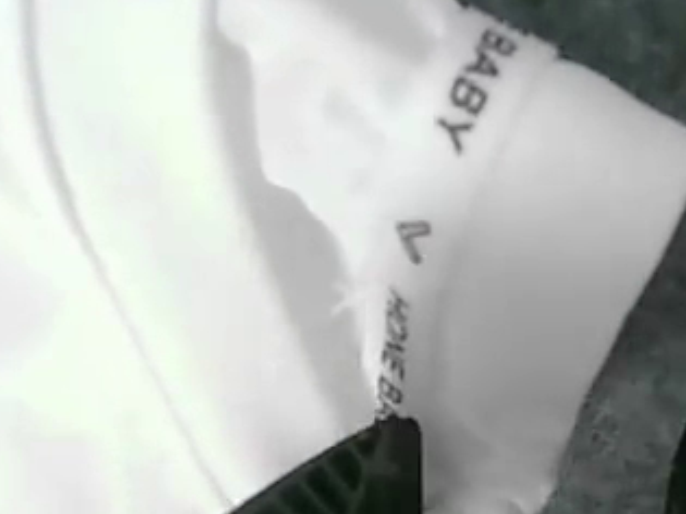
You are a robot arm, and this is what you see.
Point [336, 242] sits 13.3 centimeters from the camera.
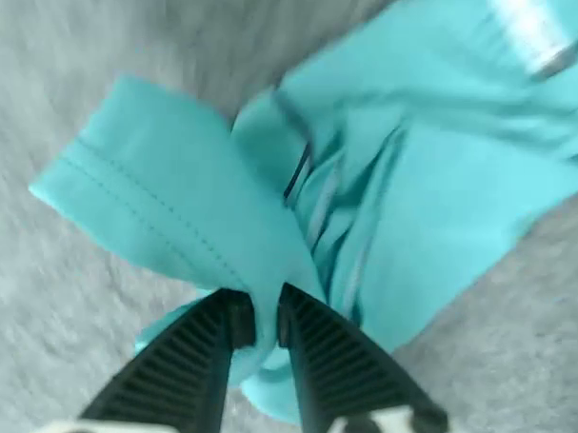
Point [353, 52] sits 15.4 centimeters from the camera.
